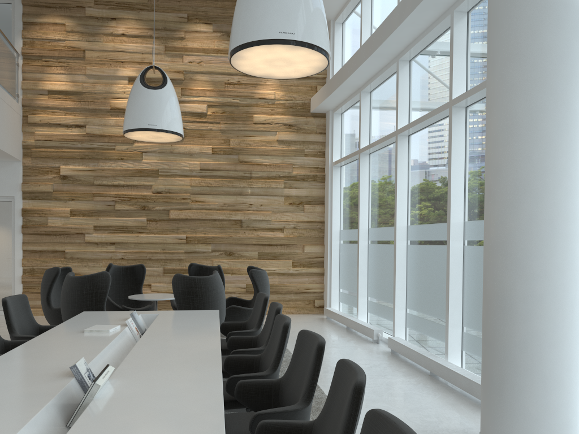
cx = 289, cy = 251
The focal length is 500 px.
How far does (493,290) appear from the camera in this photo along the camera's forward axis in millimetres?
3567

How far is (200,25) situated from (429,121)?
6.09 m

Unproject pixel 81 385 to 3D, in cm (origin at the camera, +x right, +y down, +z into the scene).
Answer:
(-121, 78, 292)

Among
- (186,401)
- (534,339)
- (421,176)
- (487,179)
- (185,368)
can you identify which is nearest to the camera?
(186,401)

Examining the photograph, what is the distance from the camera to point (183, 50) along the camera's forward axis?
10.3 meters

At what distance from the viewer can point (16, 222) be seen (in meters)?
10.0

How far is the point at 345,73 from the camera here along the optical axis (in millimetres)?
8497

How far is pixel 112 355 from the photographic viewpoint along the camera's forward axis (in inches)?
149

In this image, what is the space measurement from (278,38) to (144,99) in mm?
3794

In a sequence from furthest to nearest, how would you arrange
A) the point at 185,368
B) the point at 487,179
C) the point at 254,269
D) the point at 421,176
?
the point at 254,269, the point at 421,176, the point at 487,179, the point at 185,368

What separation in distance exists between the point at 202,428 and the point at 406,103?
6323 mm

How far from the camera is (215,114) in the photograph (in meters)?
10.4

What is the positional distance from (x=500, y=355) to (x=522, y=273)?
23.3 inches

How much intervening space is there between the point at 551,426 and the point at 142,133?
20.4 feet

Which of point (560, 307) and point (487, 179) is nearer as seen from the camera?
point (560, 307)

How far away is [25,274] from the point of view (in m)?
10.1

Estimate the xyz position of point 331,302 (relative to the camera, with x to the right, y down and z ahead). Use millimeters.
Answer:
(867, 1050, 10459)

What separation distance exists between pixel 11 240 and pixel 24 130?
2.22 meters

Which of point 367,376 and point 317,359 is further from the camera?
point 367,376

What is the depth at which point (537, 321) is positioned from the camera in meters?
3.35

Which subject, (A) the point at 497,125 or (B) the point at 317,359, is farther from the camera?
(A) the point at 497,125

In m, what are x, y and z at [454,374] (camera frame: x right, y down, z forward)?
(1.72, 1.28, 5.22)

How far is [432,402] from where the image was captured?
485 centimetres
